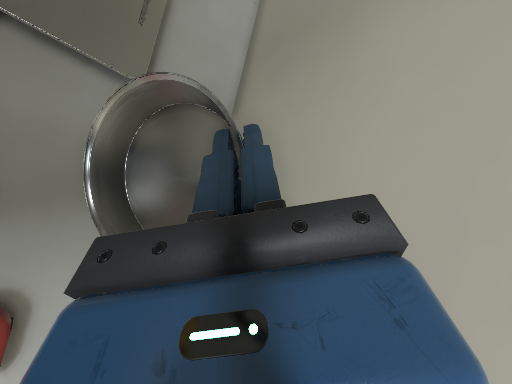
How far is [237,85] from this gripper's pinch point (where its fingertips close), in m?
0.290

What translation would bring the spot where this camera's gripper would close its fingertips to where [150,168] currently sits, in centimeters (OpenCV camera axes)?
(-8.5, 1.2, 4.4)

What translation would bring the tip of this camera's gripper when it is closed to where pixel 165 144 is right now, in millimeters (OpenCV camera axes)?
(-68, -8, 36)

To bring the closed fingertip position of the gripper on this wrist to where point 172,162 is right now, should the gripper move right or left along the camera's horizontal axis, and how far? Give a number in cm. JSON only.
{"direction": "left", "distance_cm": 6.2}

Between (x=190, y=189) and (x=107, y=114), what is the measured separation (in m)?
0.088

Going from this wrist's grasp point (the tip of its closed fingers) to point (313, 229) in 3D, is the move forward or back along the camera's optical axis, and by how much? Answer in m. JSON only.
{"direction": "back", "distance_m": 0.088}

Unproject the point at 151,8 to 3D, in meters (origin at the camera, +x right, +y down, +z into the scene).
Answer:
(-0.129, -0.227, 0.263)

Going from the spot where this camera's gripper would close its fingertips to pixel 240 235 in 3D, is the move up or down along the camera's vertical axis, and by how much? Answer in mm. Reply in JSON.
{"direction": "down", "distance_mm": 46}

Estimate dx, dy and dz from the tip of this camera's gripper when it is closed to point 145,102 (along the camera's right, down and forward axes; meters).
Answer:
(-0.080, -0.040, 0.025)

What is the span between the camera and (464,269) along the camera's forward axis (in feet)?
0.495

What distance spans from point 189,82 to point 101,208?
13.3 centimetres

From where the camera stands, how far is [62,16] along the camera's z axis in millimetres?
210

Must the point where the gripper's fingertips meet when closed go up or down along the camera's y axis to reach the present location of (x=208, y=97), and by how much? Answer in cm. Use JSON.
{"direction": "up", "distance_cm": 2.9}

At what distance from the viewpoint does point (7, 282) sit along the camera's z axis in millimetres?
216

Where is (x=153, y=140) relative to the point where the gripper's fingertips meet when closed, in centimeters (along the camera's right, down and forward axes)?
(-8.1, -1.3, 4.0)

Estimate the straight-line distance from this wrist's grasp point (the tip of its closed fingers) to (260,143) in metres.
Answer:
0.032

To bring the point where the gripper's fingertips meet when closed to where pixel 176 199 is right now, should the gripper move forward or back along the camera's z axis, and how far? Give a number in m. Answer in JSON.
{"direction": "forward", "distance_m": 0.036}

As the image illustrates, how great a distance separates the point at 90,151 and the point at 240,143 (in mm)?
137

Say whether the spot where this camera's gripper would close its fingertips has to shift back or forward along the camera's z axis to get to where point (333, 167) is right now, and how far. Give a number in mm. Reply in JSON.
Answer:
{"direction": "forward", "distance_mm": 85}

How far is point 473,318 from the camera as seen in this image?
0.143m
